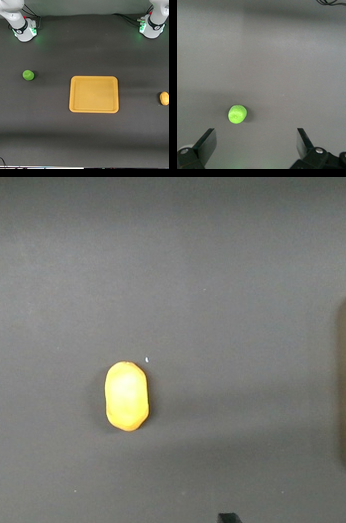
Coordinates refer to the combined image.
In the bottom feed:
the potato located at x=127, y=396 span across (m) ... 0.056
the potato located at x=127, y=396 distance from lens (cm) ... 48.3
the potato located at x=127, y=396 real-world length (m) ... 0.090
